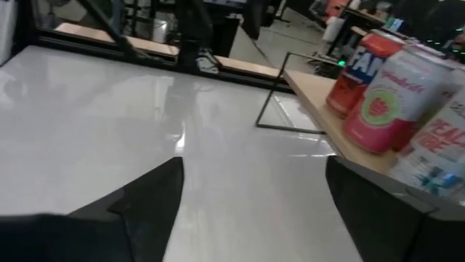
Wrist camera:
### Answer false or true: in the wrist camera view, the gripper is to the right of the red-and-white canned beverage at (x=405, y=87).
False.

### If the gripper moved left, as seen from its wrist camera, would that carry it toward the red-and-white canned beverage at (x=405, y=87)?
No.

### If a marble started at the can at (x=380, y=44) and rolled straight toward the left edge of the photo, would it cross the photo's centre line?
Yes.

